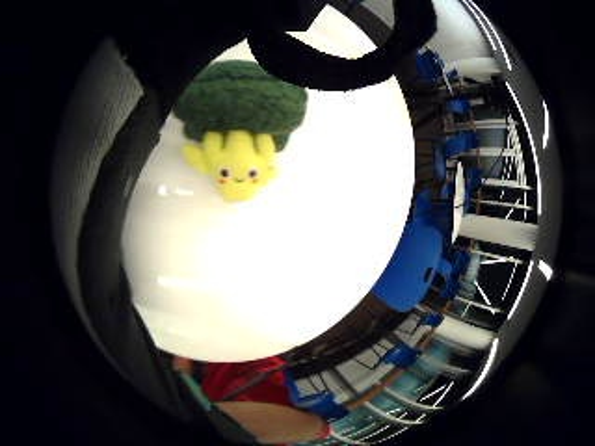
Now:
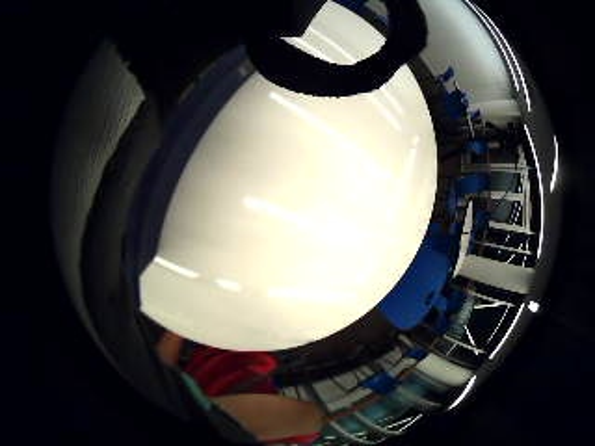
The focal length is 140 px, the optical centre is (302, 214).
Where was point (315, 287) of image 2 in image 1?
[279, 307]
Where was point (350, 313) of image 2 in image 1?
[333, 317]
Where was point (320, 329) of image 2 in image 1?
[304, 336]
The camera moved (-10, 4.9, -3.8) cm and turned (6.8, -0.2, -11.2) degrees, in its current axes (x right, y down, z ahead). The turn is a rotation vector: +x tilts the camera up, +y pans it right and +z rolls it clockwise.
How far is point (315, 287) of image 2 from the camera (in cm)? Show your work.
In image 1: (279, 307)
Lens distortion: too large to triangulate
Estimated depth ≈ 24.3 cm
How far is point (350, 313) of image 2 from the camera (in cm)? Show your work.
In image 1: (333, 317)
Lens distortion: too large to triangulate
Estimated depth ≈ 30.3 cm
